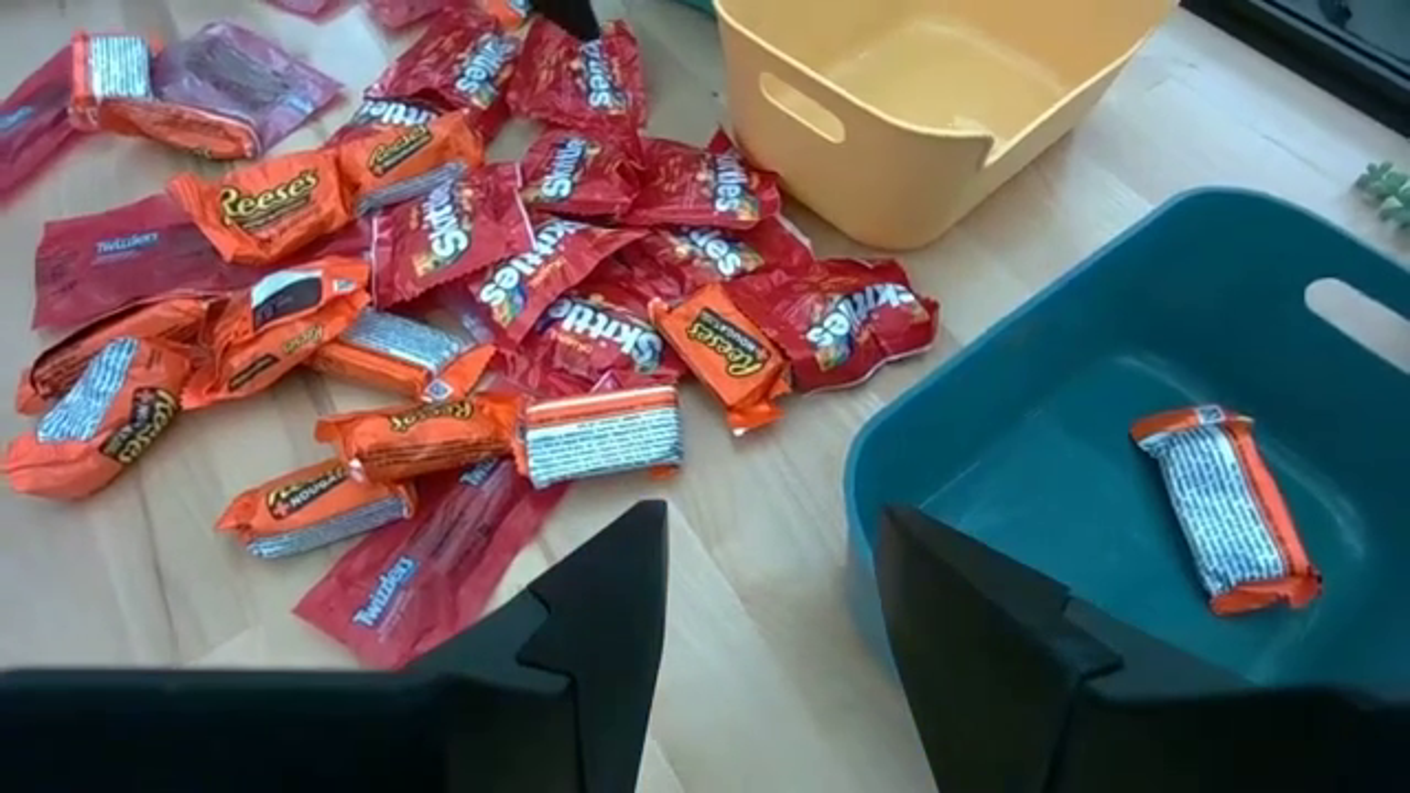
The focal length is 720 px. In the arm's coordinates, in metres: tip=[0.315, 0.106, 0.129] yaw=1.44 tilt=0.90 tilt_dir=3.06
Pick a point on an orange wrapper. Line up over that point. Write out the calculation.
Orange wrapper: at (104, 421)
Going straight down, the gripper lands at: (764, 683)
Gap right in the picture ≈ -0.237 m
Gap up in the picture ≈ 0.084 m
Picture right, in the arm's axes = (cos(yaw), sin(yaw)) = (cos(1.44), sin(1.44)) = (0.130, 0.991)
Picture up, in the arm's axes = (-sin(yaw), cos(yaw)) = (-0.991, 0.130)
Move = gap right · picture right + gap up · picture up = -0.237 · (0.130, 0.991) + 0.084 · (-0.991, 0.130) = (-0.114, -0.224) m
New position = tip + move = (0.315, 0.106) + (-0.114, -0.224) = (0.201, -0.118) m
Length of the move = √((-0.114)² + (-0.224)²) = 0.251 m
Lined up before moving (within 0.02 m)? 0.251 ≥ 0.02, so no
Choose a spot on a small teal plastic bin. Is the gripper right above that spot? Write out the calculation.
Small teal plastic bin: at (1177, 327)
Going straight down, the gripper lands at: (764, 683)
Gap right in the picture ≈ 0.167 m
Gap up in the picture ≈ 0.129 m
Picture right, in the arm's axes = (cos(yaw), sin(yaw)) = (cos(1.44), sin(1.44)) = (0.130, 0.991)
Picture up, in the arm's axes = (-sin(yaw), cos(yaw)) = (-0.991, 0.130)
Move = gap right · picture right + gap up · picture up = 0.167 · (0.130, 0.991) + 0.129 · (-0.991, 0.130) = (-0.106, 0.182) m
New position = tip + move = (0.315, 0.106) + (-0.106, 0.182) = (0.209, 0.288) m
Length of the move = √((-0.106)² + 0.182²) = 0.211 m
Lined up (within 0.02 m)? 0.211 ≥ 0.02, so no
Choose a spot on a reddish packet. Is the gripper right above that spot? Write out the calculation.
Reddish packet: at (404, 593)
Going straight down, the gripper lands at: (764, 683)
Gap right in the picture ≈ -0.118 m
Gap up in the picture ≈ 0.026 m
Picture right, in the arm's axes = (cos(yaw), sin(yaw)) = (cos(1.44), sin(1.44)) = (0.130, 0.991)
Picture up, in the arm's axes = (-sin(yaw), cos(yaw)) = (-0.991, 0.130)
Move = gap right · picture right + gap up · picture up = -0.118 · (0.130, 0.991) + 0.026 · (-0.991, 0.130) = (-0.041, -0.114) m
New position = tip + move = (0.315, 0.106) + (-0.041, -0.114) = (0.274, -0.008) m
Length of the move = √((-0.041)² + (-0.114)²) = 0.121 m
Lined up (within 0.02 m)? 0.121 ≥ 0.02, so no
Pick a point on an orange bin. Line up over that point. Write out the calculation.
Orange bin: at (904, 98)
Going straight down, the gripper lands at: (764, 683)
Gap right in the picture ≈ 0.087 m
Gap up in the picture ≈ 0.301 m
Picture right, in the arm's axes = (cos(yaw), sin(yaw)) = (cos(1.44), sin(1.44)) = (0.130, 0.991)
Picture up, in the arm's axes = (-sin(yaw), cos(yaw)) = (-0.991, 0.130)
Move = gap right · picture right + gap up · picture up = 0.087 · (0.130, 0.991) + 0.301 · (-0.991, 0.130) = (-0.287, 0.125) m
New position = tip + move = (0.315, 0.106) + (-0.287, 0.125) = (0.028, 0.231) m
Length of the move = √((-0.287)² + 0.125²) = 0.313 m
Lined up before moving (within 0.02 m)? 0.313 ≥ 0.02, so no
